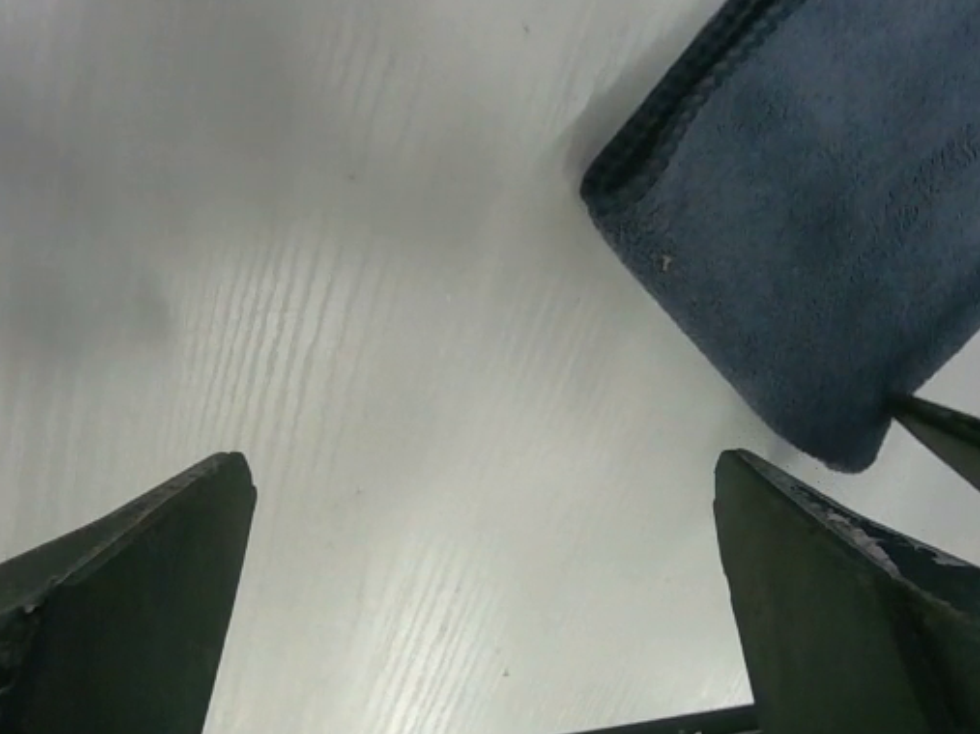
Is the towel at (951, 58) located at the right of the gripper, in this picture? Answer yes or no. Yes.
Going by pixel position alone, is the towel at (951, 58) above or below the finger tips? Above.
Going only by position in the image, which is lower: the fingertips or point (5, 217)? The fingertips.
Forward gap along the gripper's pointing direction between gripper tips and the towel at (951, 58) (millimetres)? 120 mm.
